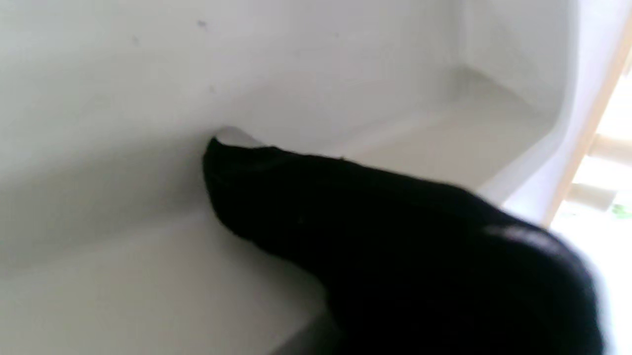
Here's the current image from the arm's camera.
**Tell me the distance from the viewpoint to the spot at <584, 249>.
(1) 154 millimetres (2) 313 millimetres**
2

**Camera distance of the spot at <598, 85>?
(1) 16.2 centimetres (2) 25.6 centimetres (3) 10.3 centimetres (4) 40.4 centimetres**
2

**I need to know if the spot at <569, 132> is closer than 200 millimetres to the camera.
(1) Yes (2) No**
2

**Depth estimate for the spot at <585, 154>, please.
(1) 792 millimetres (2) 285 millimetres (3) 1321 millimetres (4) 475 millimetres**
2

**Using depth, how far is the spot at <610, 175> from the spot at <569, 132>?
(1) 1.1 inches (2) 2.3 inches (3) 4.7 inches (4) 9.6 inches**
2

